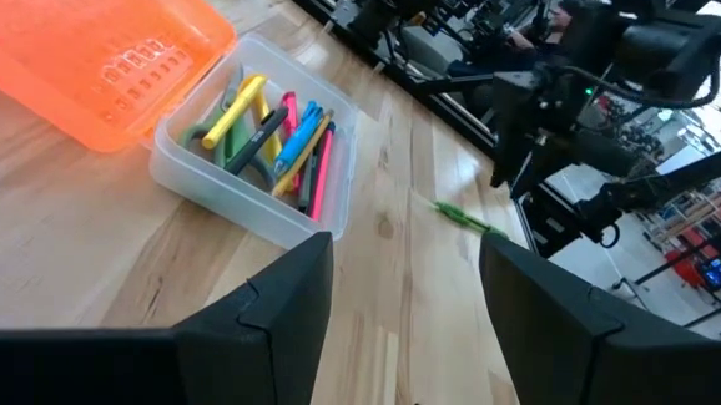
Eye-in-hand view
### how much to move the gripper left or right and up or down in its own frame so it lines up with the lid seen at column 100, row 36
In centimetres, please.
Go 21.1 centimetres to the left and 5.7 centimetres up.

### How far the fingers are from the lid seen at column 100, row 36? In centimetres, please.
30.6 centimetres in a straight line.

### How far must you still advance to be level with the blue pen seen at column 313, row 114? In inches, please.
I'd say 11.1 inches.

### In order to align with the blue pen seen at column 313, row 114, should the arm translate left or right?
Left, that's it.

